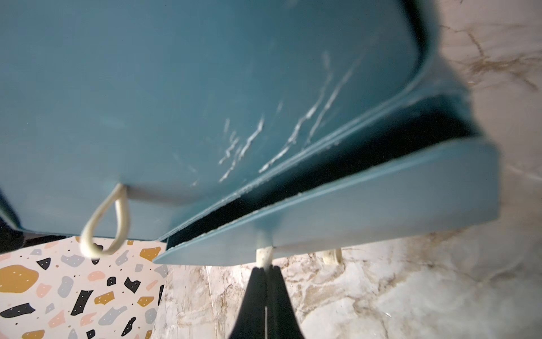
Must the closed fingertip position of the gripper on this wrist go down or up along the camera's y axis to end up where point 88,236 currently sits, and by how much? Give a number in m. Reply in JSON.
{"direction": "up", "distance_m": 0.033}

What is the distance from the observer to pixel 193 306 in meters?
0.382

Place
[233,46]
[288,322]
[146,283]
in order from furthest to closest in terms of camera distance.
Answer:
[146,283], [288,322], [233,46]

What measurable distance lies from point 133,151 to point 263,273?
0.070 m

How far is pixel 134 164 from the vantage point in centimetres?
5.2

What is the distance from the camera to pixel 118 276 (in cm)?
53.2

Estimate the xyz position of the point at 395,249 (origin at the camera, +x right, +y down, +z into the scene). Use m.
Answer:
(0.106, 0.062, 0.156)

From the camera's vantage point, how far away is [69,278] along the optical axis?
476 millimetres

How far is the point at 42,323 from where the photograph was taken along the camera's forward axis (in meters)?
0.439

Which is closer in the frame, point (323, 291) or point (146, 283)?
point (323, 291)

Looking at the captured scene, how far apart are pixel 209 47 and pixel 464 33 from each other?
0.241 metres

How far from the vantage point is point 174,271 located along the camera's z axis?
20.02 inches

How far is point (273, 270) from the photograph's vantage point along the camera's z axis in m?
0.089

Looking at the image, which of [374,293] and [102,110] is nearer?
[102,110]

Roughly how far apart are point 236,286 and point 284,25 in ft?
1.100

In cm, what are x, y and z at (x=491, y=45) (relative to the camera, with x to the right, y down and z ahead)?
(17.5, -8.9, 14.7)

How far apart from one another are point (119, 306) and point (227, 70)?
2.420ft

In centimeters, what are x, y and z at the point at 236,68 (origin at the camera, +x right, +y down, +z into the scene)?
(-0.5, -1.6, 3.3)

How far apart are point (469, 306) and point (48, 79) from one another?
0.210 m

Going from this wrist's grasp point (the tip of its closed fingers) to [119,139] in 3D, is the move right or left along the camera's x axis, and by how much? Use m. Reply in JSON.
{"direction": "left", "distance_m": 0.035}

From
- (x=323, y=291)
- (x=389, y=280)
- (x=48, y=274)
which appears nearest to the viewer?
(x=389, y=280)

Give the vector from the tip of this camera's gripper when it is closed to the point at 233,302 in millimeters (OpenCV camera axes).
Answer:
(-52, 141, 197)

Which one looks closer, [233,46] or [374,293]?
[233,46]

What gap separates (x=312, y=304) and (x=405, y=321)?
0.083 metres

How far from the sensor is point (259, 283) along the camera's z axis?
8.0 cm

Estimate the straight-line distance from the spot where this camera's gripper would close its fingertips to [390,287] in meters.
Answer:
0.120

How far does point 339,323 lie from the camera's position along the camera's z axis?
17.2 cm
